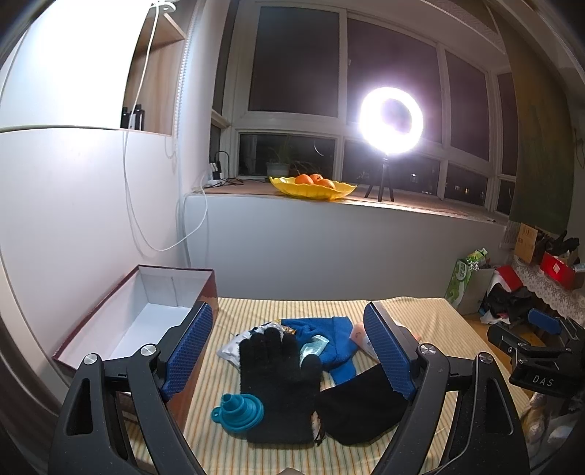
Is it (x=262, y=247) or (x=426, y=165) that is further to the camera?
(x=426, y=165)

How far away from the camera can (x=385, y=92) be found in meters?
0.69

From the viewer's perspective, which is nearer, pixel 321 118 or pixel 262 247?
pixel 262 247

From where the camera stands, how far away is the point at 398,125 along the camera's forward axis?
2.425 ft

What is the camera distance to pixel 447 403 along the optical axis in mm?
229

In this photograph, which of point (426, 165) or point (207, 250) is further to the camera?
point (426, 165)

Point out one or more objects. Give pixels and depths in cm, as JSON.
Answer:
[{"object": "teal funnel", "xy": [239, 407], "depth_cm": 21.5}, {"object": "open box", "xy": [154, 314], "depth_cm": 42.4}, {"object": "black glove", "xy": [279, 380], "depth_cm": 28.3}, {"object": "blue cloth", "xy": [332, 338], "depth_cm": 38.3}]

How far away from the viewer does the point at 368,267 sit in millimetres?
800

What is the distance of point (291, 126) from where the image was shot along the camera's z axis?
4.286 feet

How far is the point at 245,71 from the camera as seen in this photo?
115.2 centimetres

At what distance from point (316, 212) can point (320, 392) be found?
564 millimetres

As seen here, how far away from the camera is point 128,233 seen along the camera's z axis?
42.4 cm

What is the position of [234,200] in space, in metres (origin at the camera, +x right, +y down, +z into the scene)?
(-0.177, -0.138, 0.710)

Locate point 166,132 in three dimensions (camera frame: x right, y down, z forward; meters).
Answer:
(-0.401, -0.363, 0.596)

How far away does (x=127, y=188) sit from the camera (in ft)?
1.31

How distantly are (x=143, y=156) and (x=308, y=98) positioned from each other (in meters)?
1.20

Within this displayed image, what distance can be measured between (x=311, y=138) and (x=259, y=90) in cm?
48.3

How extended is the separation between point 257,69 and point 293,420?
169.3 centimetres
